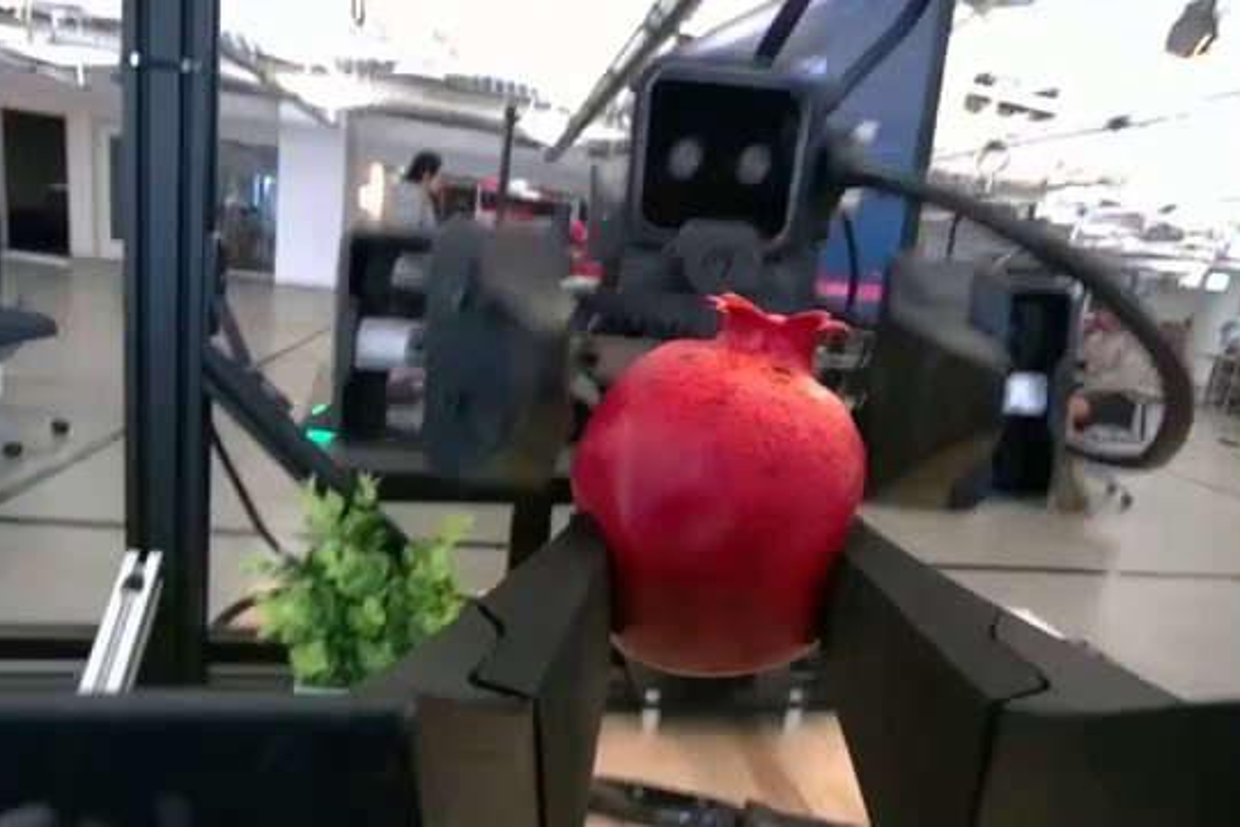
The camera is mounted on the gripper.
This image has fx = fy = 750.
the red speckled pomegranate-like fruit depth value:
8.5 cm
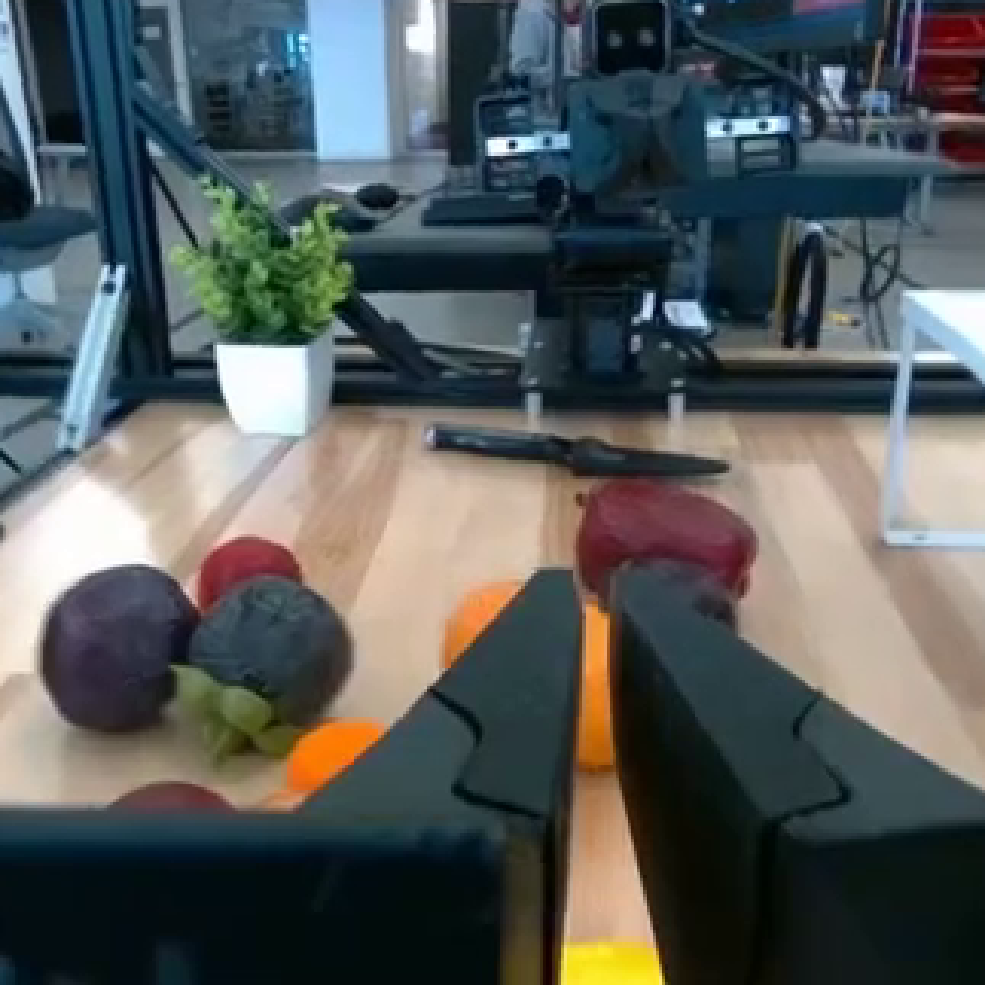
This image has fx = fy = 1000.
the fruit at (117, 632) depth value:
37.4 cm
